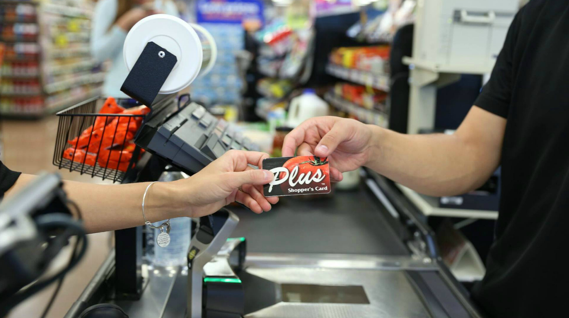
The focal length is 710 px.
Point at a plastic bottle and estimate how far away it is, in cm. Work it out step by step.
Pixel: (175, 235)
Edge pixels: (169, 266), (176, 171)
Size in the image = √((176 − 169)² + (266 − 171)²) = 95 px
True size ≈ 17.2 cm
Distance from the camera = focal length × true size ÷ size in the image = 710 × 17.2 ÷ 95 = 128.5 cm
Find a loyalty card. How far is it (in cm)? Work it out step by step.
Pixel: (298, 176)
Edge pixels: (264, 184), (329, 174)
Size in the image = √((329 − 264)² + (184 − 174)²) = 66 px
True size ≈ 9.0 cm
Distance from the camera = focal length × true size ÷ size in the image = 710 × 9.0 ÷ 66 = 96.8 cm
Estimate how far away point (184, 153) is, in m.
0.99
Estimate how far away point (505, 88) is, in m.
1.24
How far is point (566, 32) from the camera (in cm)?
113.4
